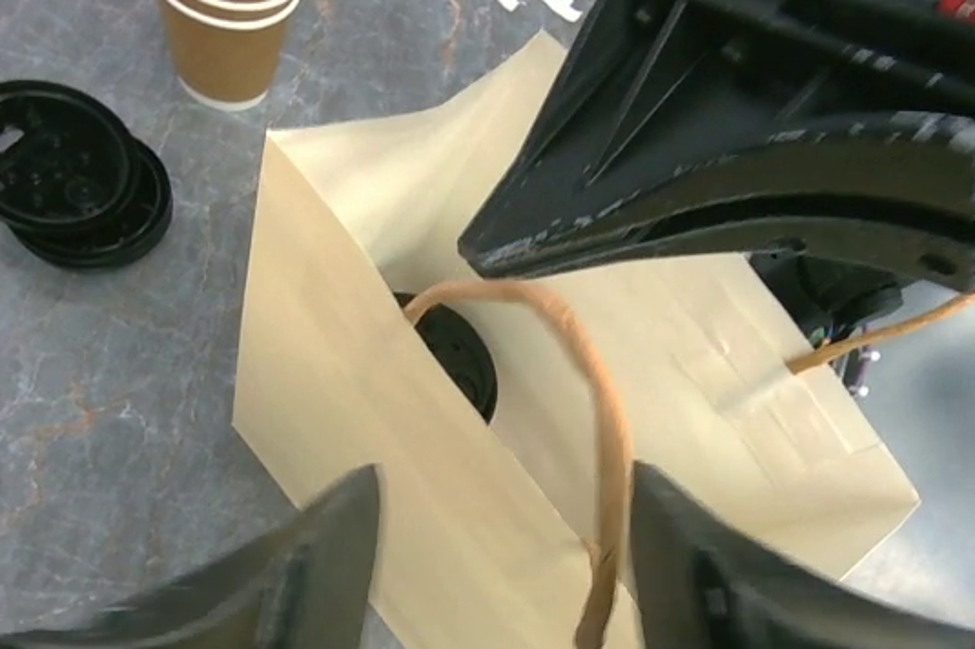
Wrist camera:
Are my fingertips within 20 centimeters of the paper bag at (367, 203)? yes
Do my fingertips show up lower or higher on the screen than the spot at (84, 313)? lower
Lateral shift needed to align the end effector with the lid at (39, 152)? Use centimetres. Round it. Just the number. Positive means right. -27
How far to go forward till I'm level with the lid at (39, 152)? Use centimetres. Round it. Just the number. 28
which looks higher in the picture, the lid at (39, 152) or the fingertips the lid at (39, 152)
